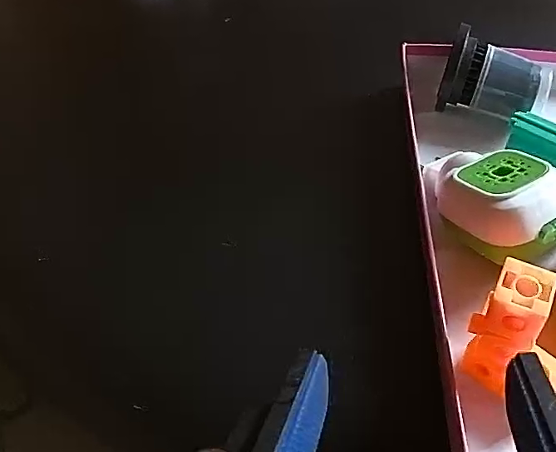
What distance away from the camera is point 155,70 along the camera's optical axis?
0.39 metres

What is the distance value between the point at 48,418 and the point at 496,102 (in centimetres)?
29.4

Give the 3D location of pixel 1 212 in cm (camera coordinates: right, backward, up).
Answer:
(-18.5, -30.2, 0.9)

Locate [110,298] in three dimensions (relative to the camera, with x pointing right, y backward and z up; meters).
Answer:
(-0.087, -0.250, -0.036)

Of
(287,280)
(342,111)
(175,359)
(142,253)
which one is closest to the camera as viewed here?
(175,359)

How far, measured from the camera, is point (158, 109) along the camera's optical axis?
35.2cm

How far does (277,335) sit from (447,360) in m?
0.08

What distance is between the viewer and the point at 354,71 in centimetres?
36.2

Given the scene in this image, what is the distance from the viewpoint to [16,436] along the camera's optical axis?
0.20 metres

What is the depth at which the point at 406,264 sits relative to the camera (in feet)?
0.80

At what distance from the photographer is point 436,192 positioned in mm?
227

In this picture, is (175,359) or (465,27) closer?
(175,359)

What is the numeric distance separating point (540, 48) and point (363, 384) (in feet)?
1.10

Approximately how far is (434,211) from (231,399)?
13.0 cm

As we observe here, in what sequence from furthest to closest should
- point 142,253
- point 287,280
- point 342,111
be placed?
point 342,111
point 142,253
point 287,280

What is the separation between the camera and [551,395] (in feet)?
0.28

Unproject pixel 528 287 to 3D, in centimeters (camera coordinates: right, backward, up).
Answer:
(8.2, -15.4, -2.1)

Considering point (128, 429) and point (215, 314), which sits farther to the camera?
point (215, 314)

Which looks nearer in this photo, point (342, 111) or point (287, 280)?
point (287, 280)

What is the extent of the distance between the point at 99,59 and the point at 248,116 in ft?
0.58

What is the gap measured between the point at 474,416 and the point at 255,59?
0.30 metres

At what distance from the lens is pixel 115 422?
20.6 cm

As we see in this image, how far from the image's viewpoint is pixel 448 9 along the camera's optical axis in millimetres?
426
